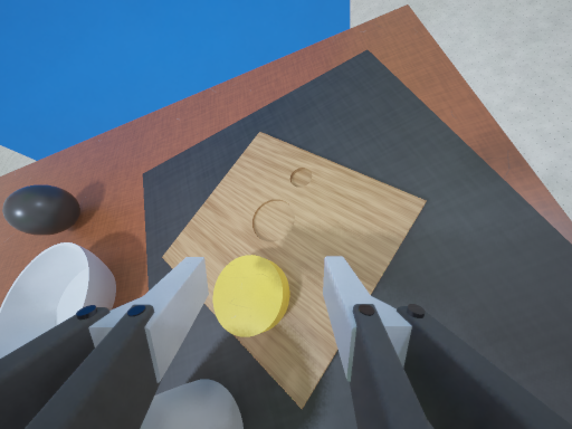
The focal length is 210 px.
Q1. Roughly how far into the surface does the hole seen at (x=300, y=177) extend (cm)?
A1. 0.4 centimetres.

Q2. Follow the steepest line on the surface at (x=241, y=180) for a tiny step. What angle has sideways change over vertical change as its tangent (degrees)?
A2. 90°.

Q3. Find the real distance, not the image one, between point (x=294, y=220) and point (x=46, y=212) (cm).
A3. 26.1 centimetres.

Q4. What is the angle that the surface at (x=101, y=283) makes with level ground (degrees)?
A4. 66°.

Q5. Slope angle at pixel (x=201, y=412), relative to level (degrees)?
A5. 86°.

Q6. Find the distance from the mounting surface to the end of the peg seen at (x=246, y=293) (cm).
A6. 1.6 centimetres.

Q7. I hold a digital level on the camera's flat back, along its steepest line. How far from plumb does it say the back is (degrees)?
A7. 63°.

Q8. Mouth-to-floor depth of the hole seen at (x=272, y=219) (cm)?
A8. 0.3 centimetres.

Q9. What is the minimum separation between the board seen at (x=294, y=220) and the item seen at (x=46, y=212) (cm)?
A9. 14.3 centimetres.

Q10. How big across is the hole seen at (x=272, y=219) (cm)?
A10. 3.6 centimetres.

